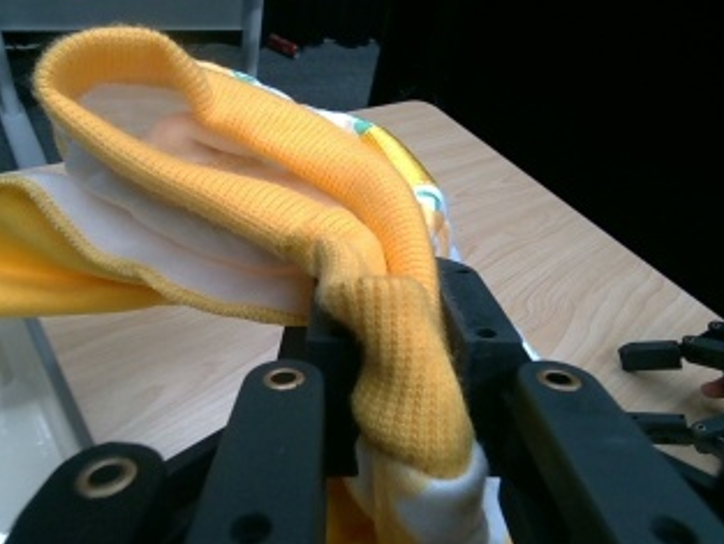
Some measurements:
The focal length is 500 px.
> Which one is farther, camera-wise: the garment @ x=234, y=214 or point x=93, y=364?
point x=93, y=364
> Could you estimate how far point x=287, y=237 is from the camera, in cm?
9 centimetres
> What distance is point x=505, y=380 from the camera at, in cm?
8 centimetres
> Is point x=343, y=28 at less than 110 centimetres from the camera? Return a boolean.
false
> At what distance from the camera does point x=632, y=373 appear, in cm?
40 centimetres
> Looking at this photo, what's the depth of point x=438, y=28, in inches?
52 inches
